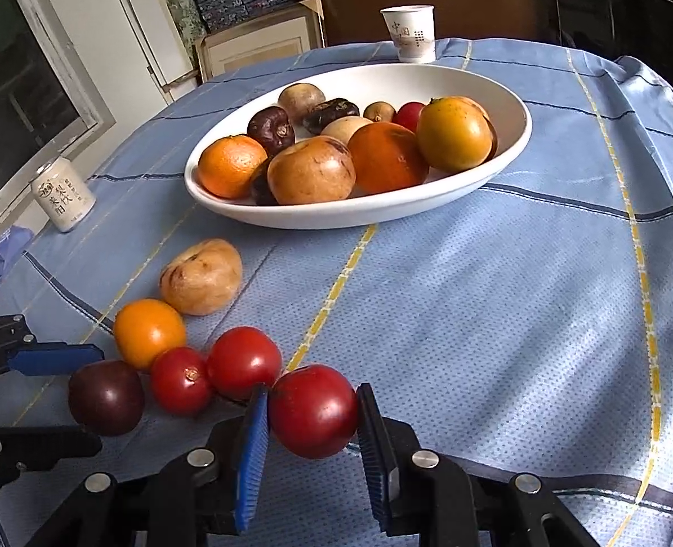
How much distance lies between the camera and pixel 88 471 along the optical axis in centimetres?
12.3

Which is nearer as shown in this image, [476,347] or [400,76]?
[476,347]

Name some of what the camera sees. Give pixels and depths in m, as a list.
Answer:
- white oval bowl (369, 215): 0.160 m
- purple fruit (107, 398): 0.120 m
- paper cup (411, 35): 0.378 m
- drink can (63, 198): 0.315 m

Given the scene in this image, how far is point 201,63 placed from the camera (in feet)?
4.378

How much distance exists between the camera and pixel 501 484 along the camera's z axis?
0.069 meters

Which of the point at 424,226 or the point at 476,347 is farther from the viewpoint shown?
the point at 424,226

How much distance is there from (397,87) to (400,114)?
103mm

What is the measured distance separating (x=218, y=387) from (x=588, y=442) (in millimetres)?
149

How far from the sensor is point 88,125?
3.591ft

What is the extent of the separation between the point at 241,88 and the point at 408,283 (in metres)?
0.521

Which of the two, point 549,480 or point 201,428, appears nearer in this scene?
point 549,480

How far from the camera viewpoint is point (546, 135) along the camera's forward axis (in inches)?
9.03

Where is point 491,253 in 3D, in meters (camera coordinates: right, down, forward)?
(0.079, -0.011, 0.165)

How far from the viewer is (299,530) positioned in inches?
3.85

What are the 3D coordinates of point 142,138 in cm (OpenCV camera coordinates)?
(-31.1, -22.9, 47.6)

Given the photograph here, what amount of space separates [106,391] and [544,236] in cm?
22.9

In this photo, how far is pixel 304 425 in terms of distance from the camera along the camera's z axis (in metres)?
0.101

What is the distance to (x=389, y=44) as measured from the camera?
0.502m
